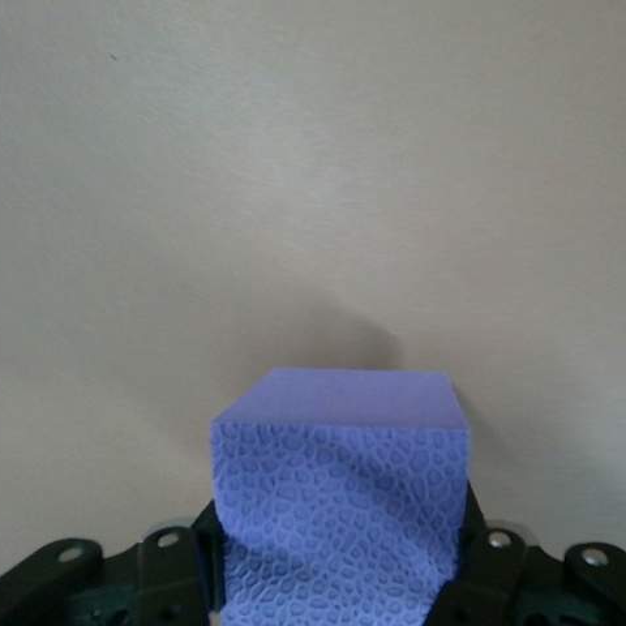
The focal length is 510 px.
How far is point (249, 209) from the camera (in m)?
0.20
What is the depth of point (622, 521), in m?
0.20
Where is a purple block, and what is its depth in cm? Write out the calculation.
Position in the image: (341, 463)
Opposite edges: (215, 497), (464, 497)
Size in pixels = 464 - 215 = 249 px
Real size ≈ 5.9 cm
Distance from the camera = focal length · real size / size in pixels = 510 · 5.9 / 249 = 12.1 cm
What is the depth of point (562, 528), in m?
0.20
